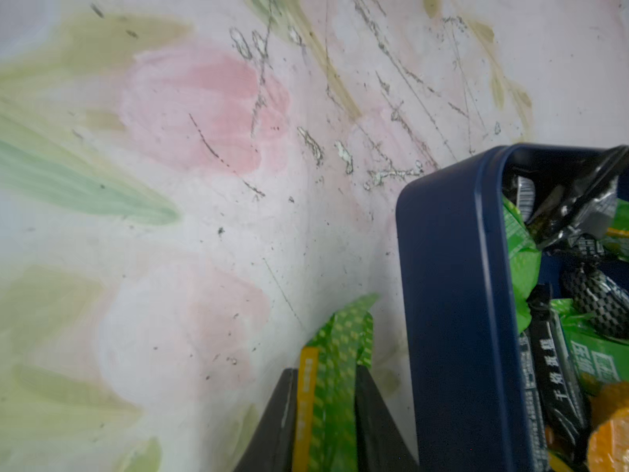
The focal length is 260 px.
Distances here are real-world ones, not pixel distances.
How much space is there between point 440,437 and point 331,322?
8.8 centimetres

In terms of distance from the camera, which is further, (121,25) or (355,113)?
(355,113)

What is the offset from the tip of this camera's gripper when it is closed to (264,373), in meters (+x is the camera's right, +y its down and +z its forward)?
(-0.025, 0.008, 0.025)

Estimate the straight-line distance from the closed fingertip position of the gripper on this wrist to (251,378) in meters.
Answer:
0.04

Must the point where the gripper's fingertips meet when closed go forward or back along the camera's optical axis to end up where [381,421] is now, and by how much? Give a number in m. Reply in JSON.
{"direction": "back", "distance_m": 0.026}

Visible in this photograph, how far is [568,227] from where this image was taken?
123mm

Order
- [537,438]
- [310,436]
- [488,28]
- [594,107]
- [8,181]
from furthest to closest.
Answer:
1. [594,107]
2. [488,28]
3. [537,438]
4. [8,181]
5. [310,436]

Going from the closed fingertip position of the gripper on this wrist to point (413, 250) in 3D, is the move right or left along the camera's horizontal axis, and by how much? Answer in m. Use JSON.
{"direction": "right", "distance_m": 0.049}

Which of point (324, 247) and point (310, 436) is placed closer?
point (310, 436)

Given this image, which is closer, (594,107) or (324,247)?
(324,247)

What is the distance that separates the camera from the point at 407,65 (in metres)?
0.17

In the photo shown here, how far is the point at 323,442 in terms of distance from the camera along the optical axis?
75mm

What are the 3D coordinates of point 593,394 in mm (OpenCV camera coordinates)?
(159, 84, 147)

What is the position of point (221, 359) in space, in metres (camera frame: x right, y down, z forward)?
(-0.040, 0.049, 0.116)

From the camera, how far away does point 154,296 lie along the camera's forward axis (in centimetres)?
10.9

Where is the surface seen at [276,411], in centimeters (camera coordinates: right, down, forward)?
(-1.1, 4.6, 7.5)

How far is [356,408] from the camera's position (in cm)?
7.8

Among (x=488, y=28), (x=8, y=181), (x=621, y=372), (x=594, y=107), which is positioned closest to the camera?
(x=8, y=181)

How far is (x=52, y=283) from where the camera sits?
0.10 meters

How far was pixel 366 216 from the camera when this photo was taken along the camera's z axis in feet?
0.48

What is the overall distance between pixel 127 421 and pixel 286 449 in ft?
0.24

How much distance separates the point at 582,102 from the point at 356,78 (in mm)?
233

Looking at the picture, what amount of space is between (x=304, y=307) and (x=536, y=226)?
12.8cm

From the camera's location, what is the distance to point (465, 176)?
0.11m

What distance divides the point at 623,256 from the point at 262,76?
26.0 centimetres

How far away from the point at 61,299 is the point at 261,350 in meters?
0.08

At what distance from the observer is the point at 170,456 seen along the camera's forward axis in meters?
0.11
